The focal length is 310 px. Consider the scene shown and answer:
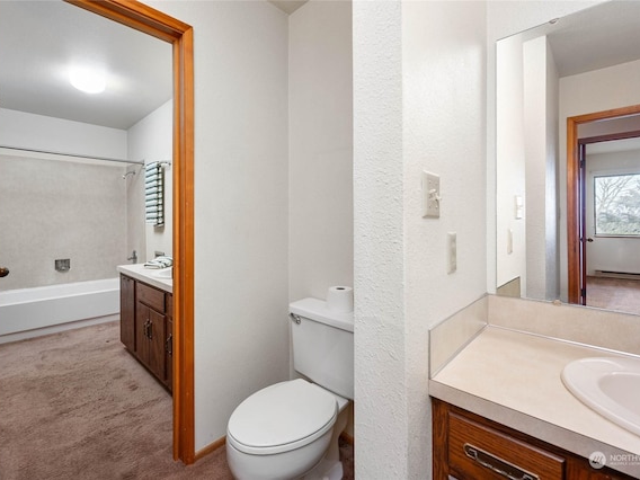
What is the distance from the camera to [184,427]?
148cm

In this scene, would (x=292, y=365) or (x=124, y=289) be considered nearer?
(x=292, y=365)

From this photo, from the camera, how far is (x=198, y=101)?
4.87ft

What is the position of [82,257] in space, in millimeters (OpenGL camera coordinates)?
(-2990, -220, -3841)

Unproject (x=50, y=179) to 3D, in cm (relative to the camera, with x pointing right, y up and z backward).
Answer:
(-324, 72, -365)

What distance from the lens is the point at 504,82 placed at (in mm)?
1214

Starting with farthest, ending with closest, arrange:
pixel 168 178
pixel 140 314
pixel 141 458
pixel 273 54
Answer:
pixel 168 178 > pixel 140 314 > pixel 273 54 > pixel 141 458

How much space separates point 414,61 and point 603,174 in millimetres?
876

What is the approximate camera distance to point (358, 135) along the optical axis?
30.3 inches

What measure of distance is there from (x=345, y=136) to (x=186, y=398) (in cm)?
151

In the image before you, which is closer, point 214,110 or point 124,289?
point 214,110

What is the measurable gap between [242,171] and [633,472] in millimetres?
1673

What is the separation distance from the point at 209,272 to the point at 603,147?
168 cm

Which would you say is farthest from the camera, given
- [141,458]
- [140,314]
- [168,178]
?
[168,178]

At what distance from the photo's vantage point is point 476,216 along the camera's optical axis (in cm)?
114

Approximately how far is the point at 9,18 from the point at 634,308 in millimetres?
3406

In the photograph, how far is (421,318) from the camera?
0.77 m

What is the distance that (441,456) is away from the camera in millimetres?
825

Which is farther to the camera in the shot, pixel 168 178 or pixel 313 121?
pixel 168 178

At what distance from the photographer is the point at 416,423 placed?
75 centimetres

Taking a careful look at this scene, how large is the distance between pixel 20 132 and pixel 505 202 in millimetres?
4743

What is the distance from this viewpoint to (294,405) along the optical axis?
4.36 ft

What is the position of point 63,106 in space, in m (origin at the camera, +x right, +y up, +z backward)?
(-2.75, 1.43, -3.27)
